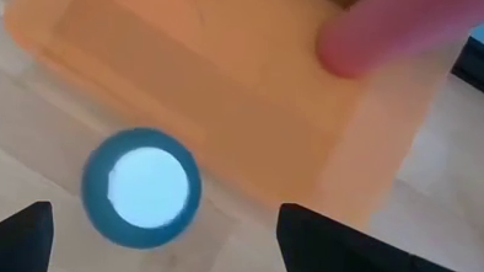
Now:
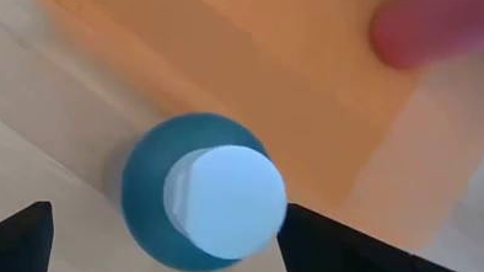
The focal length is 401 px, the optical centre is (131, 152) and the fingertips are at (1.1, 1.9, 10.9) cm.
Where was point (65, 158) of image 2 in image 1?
[57, 177]
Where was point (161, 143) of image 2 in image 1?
[109, 151]
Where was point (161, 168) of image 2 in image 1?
[106, 169]
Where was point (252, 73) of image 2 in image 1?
[216, 94]
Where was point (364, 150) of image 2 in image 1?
[323, 151]
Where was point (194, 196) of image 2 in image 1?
[120, 184]
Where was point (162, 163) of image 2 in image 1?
[108, 166]
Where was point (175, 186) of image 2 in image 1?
[107, 179]
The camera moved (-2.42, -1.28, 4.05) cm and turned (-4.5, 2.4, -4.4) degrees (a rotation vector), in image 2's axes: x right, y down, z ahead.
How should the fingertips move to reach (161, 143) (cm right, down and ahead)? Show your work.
Same point in image 1: (109, 151)
Lens distortion: small
Corrected for the turn = (109, 151) rotated by (4.5, -2.4, 4.4) degrees = (93, 117)
Shift in x = 93 - 161 = -68 px
Pixels from centre = 93 - 131 = -38 px
Depth = (focal length · move right - pixels from centre · move ahead) / shift = (401 · (-2.42) - (-38) · 4.05) / (-68) = (-970.42 - (-153.9)) / (-68) = -816.52 / (-68) = 12.0 cm
Right of the camera = (x - centre x) · depth / focal length = (161 - 131) · 12.0 / 401 = 0.9 cm
Down from the camera = (y - centre y) · depth / focal length = (143 - 152) · 12.0 / 401 = -0.3 cm
Offset = (right, down, depth) - fingertips = (0.9, -0.3, 12.0) - (1.1, 1.9, 10.9) = (-0.2, -2.2, 1.1) cm
Between the fingers? no
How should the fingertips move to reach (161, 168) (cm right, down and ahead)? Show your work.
Same point in image 1: (106, 169)
Lens distortion: small
Corrected for the turn = (106, 169) rotated by (4.5, -2.4, 4.4) degrees = (89, 135)
Shift in x = 89 - 161 = -72 px
Pixels from centre = 89 - 131 = -42 px
Depth = (focal length · move right - pixels from centre · move ahead) / shift = (401 · (-2.42) - (-42) · 4.05) / (-72) = (-970.42 - (-170.1)) / (-72) = -800.32 / (-72) = 11.1 cm
Right of the camera = (x - centre x) · depth / focal length = (161 - 131) · 11.1 / 401 = 0.8 cm
Down from the camera = (y - centre y) · depth / focal length = (168 - 152) · 11.1 / 401 = 0.4 cm
Offset = (right, down, depth) - fingertips = (0.8, 0.4, 11.1) - (1.1, 1.9, 10.9) = (-0.3, -1.5, 0.2) cm
Between the fingers? maybe
